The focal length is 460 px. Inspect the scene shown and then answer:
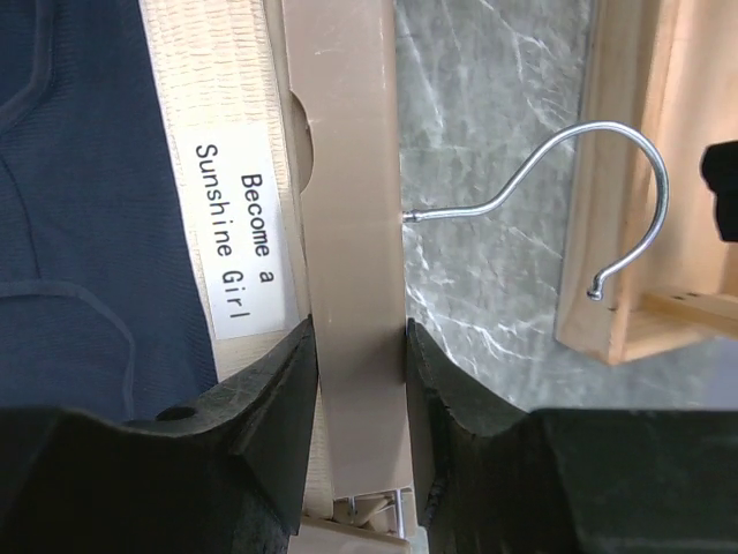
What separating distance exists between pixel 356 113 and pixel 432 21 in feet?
0.607

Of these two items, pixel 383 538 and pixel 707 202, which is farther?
pixel 707 202

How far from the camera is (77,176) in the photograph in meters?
0.201

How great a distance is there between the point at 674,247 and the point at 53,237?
463 mm

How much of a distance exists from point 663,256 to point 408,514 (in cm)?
35.6

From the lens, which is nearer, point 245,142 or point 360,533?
point 245,142

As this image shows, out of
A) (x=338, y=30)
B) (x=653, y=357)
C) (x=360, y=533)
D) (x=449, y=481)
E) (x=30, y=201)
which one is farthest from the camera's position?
(x=653, y=357)

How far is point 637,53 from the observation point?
282 millimetres

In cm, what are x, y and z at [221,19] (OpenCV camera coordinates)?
(-4.0, -6.5, 11.4)

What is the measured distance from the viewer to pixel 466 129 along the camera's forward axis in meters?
0.292

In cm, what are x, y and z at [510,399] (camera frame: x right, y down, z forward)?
(11.0, 10.4, 37.4)

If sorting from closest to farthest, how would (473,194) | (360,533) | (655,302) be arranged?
1. (360,533)
2. (473,194)
3. (655,302)

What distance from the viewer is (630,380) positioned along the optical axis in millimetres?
440

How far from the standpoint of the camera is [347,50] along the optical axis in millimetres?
113

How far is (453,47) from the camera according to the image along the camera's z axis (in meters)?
0.273

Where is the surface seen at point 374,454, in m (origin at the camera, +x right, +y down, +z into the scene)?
(-0.001, 0.060, 0.152)

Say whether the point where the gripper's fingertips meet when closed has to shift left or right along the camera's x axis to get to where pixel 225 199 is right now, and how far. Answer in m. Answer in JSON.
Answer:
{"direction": "left", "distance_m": 0.039}

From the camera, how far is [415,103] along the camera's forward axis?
0.892 feet

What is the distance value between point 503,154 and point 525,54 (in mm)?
64

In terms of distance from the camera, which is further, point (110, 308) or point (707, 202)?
point (707, 202)

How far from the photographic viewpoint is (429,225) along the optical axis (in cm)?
29.8

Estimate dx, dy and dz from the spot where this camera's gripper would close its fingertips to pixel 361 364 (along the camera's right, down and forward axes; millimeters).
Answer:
(0, 9, -11)

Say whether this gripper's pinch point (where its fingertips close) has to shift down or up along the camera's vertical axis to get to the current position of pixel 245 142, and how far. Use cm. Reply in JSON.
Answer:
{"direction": "up", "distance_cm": 5.5}

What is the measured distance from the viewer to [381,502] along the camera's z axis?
0.163m

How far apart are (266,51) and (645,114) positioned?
263mm

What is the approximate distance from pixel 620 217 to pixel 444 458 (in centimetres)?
28.9

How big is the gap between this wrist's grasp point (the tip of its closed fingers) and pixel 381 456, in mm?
44
